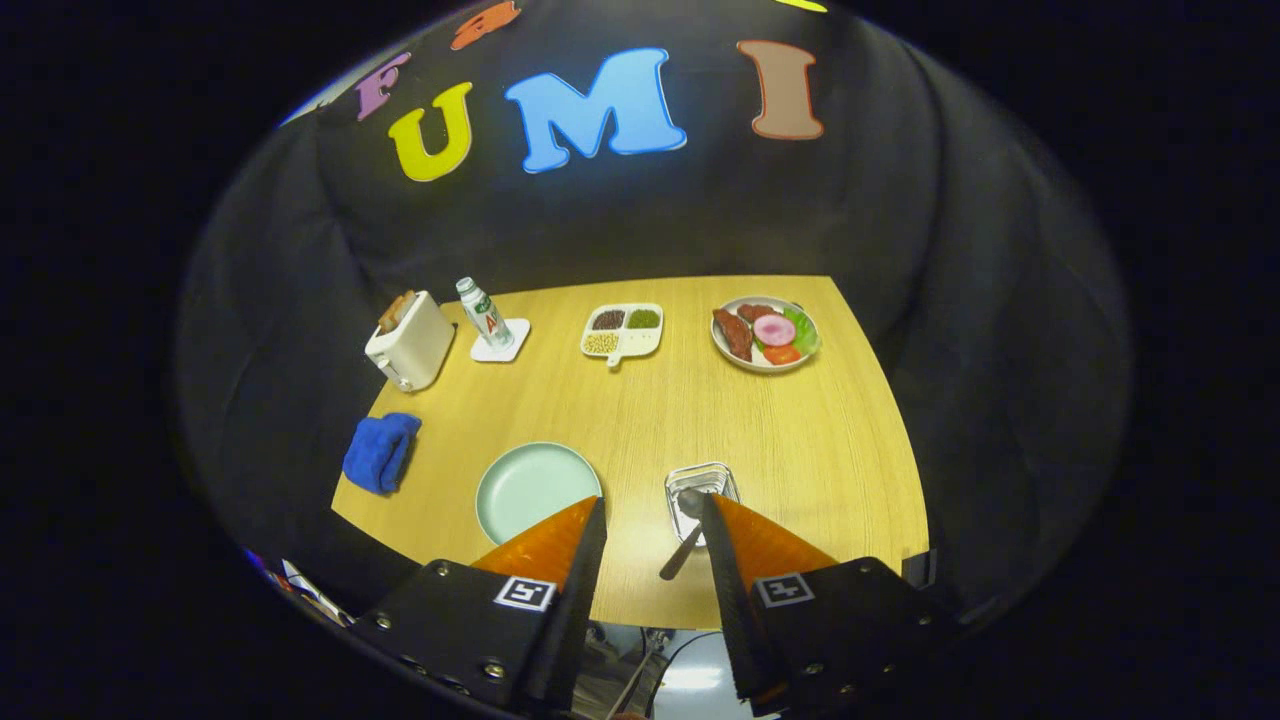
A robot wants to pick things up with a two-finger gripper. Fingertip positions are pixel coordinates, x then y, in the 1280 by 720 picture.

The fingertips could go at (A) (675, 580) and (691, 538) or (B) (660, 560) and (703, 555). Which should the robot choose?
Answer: B

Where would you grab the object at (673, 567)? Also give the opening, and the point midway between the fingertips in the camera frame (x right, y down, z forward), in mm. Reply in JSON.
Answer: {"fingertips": [[658, 558], [698, 565]], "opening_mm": 50, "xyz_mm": [35, 256, 327]}

